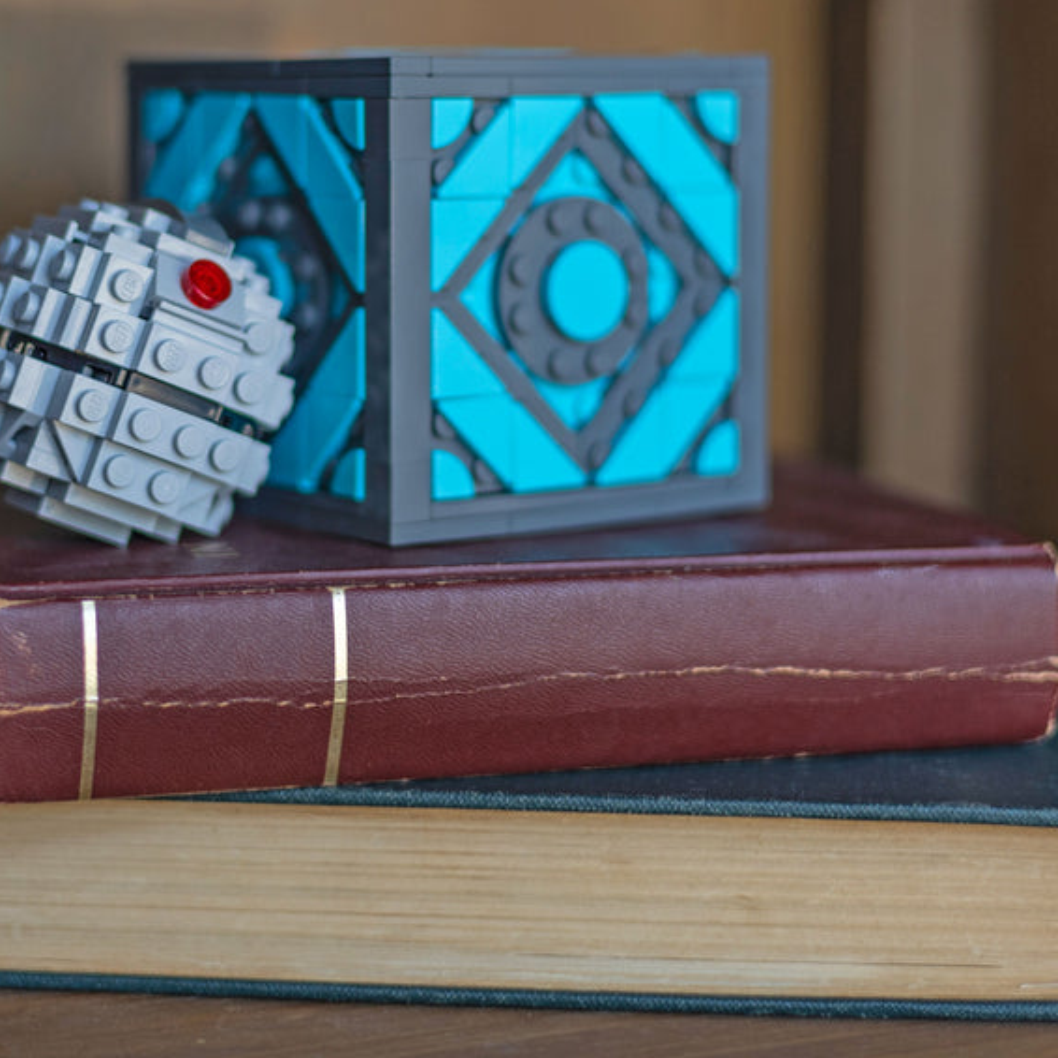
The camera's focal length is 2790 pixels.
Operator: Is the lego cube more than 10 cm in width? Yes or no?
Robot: No.
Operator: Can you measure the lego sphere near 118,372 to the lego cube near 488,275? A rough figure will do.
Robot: 6 cm.
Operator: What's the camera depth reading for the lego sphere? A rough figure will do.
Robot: 44 cm.
